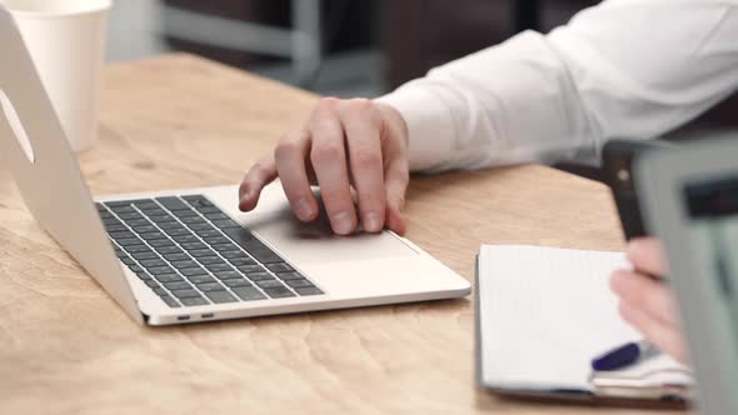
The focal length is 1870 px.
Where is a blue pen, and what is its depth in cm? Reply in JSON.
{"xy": [624, 355], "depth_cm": 114.3}
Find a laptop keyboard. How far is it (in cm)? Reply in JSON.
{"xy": [198, 253], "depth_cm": 134.2}
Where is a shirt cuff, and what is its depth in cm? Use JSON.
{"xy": [423, 125], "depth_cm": 161.4}
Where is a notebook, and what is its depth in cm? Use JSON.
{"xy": [559, 328], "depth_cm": 120.7}
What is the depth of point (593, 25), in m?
1.811
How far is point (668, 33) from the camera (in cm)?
180.1
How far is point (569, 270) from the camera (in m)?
1.306
